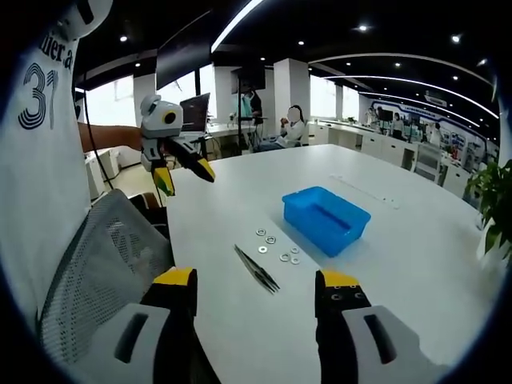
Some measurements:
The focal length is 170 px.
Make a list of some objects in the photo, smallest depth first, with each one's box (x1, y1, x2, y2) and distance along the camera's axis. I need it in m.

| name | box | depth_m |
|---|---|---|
| metal tweezers | [234, 244, 280, 294] | 0.253 |
| blue plastic bin | [282, 186, 371, 258] | 0.358 |
| black computer monitor | [180, 93, 210, 132] | 0.833 |
| black computer monitor | [231, 65, 266, 94] | 1.634 |
| black computer monitor | [379, 109, 393, 122] | 3.297 |

